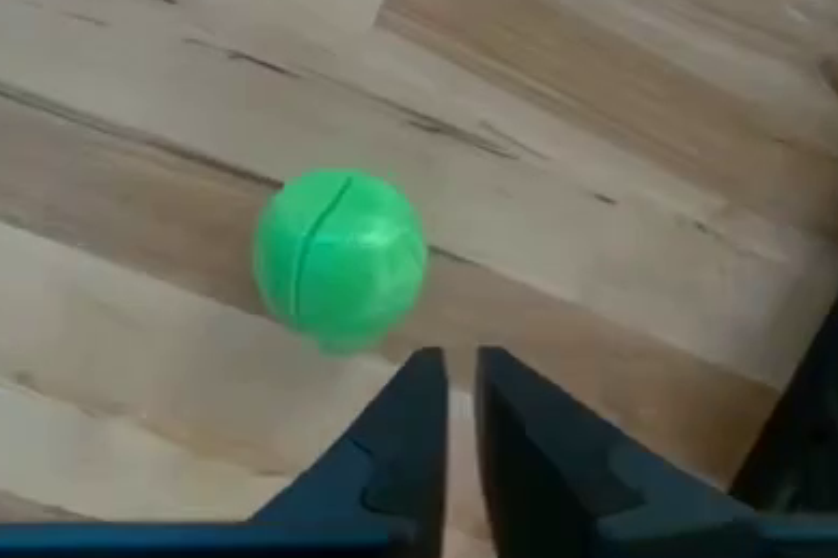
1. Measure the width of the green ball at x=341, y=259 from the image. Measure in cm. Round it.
5 cm
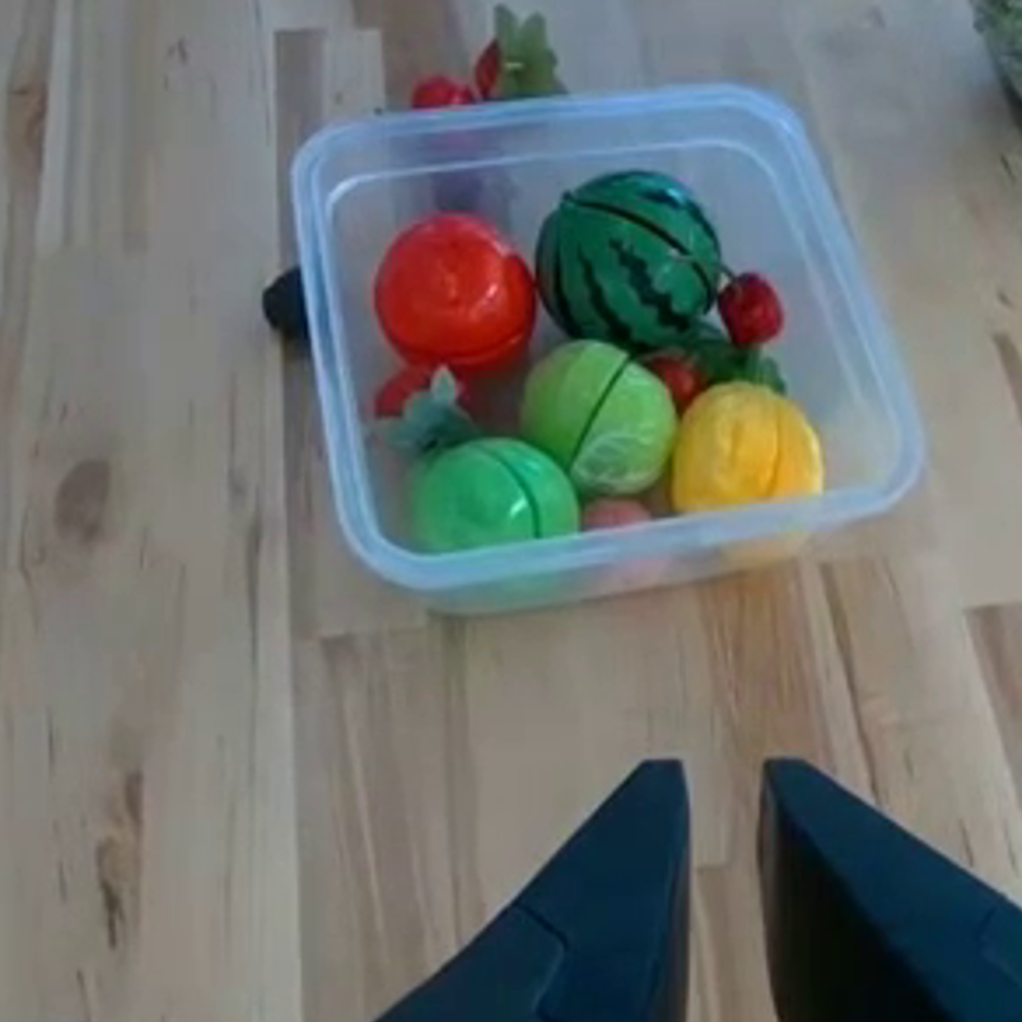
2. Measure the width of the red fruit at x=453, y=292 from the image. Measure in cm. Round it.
6 cm
